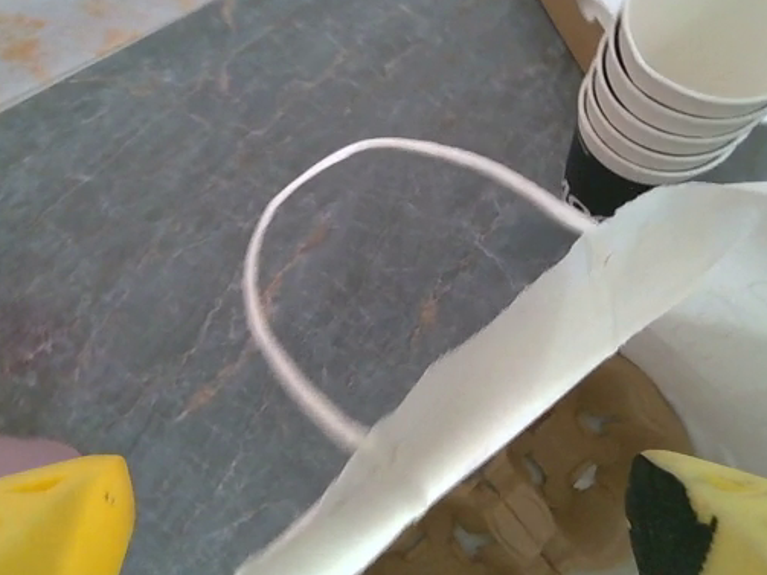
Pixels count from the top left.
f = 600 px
1. Is the brown cup carrier @ 487,558 in the direction the gripper goes when it moves left in the camera image?
[a] yes
[b] no
[b]
2. With a left-right mirroring error, which side of the gripper would the brown cup carrier @ 487,558 show up on in the camera image, left or right?
[a] right
[b] left
[b]
